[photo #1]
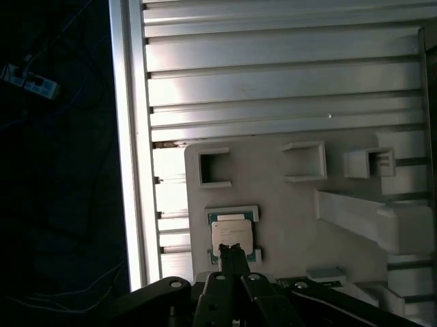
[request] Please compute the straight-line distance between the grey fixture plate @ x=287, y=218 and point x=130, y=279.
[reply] 7.3 in or so.
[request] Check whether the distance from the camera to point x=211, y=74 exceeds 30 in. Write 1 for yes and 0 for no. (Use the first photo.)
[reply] 0
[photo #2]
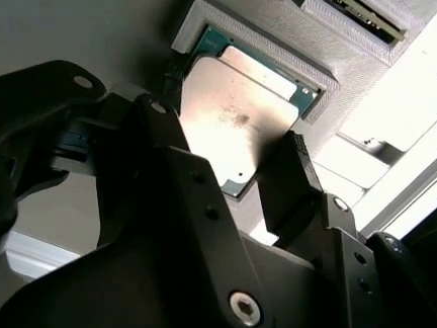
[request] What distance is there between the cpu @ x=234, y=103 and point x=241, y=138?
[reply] Approximately 0.6 in.
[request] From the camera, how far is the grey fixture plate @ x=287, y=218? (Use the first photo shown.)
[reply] Depth: 11.8 in.
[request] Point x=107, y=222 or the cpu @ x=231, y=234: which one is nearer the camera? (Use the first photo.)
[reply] The cpu @ x=231, y=234 sits closer.
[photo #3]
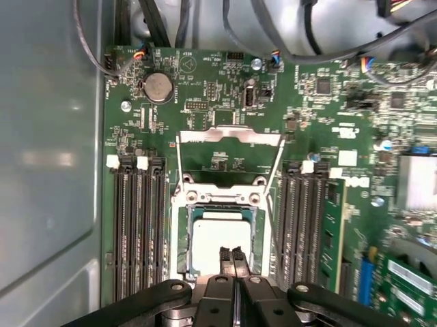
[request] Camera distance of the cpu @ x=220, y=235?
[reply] I'd estimate 7.9 in.
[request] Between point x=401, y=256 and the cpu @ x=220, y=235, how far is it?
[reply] The distance is about 4.9 in.
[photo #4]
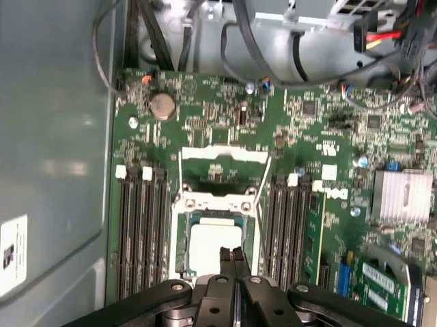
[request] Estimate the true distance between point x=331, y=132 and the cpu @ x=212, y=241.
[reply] Straight line: 5.5 in.
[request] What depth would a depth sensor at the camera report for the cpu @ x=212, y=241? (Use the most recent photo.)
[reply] 8.9 in from the camera.
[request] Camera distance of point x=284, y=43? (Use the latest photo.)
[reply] 9.5 in.
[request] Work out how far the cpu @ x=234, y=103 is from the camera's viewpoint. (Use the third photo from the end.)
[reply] Estimated at 5.7 in.
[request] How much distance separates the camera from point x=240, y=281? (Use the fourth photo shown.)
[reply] It's roughly 4.7 in from the lens.
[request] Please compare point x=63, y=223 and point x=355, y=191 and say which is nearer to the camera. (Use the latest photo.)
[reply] Point x=63, y=223 is nearer.
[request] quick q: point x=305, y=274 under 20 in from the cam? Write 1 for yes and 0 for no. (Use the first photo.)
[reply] 1
